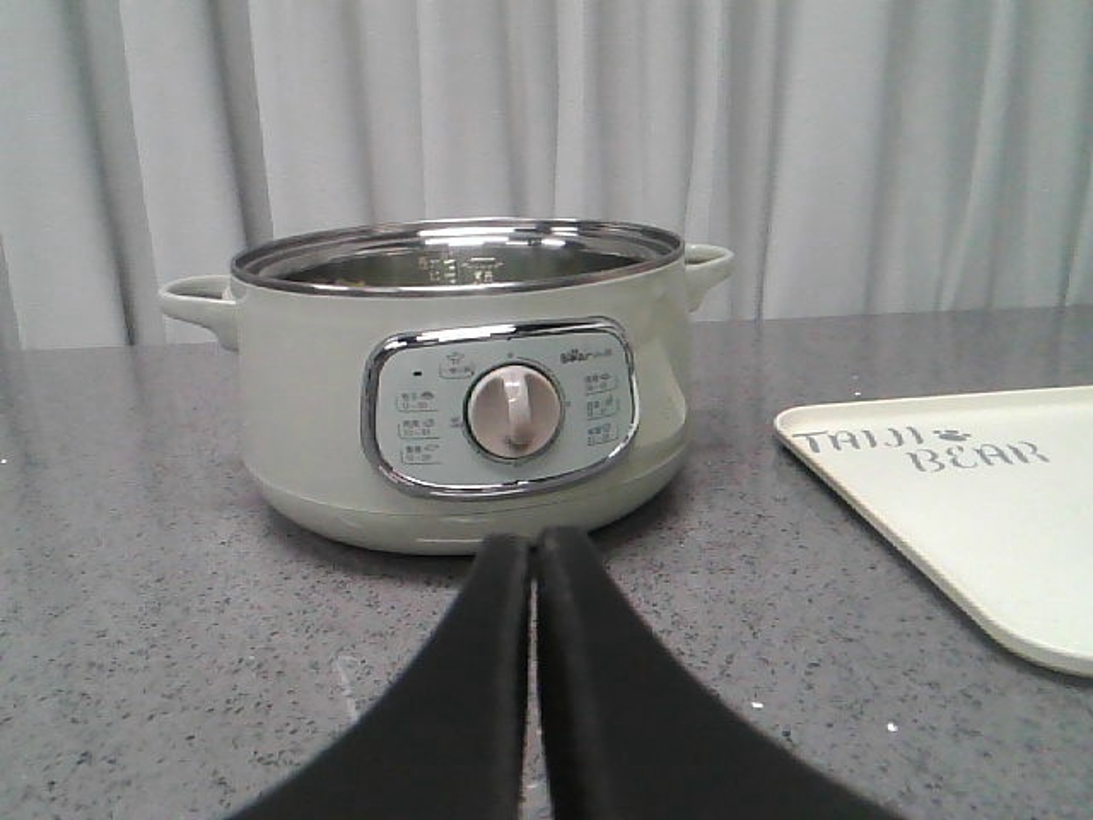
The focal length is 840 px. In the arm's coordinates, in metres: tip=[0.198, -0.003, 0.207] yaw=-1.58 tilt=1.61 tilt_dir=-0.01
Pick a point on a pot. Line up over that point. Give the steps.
Pot: pixel (470, 385)
Where the gripper would land: below the picture
Gap right in the picture ≈ -0.020 m
Gap up in the picture ≈ 0.220 m
Picture right, in the arm's axes = (cos(yaw), sin(yaw)) = (cos(-1.58), sin(-1.58)) = (-0.009, -1.000)
Picture up, in the arm's axes = (-sin(yaw), cos(yaw)) = (1.000, -0.009)
Move = gap right * picture right + gap up * picture up = -0.020 * (-0.009, -1.000) + 0.220 * (1.000, -0.009) = (0.220, 0.018) m
Goal = tip + move = (0.198, -0.003) + (0.220, 0.018) = (0.418, 0.015) m
Length of the move = sqrt(0.220^2 + 0.018^2) = 0.221 m
Already lined up (within 0.02 m)? 0.221 >= 0.02, so no
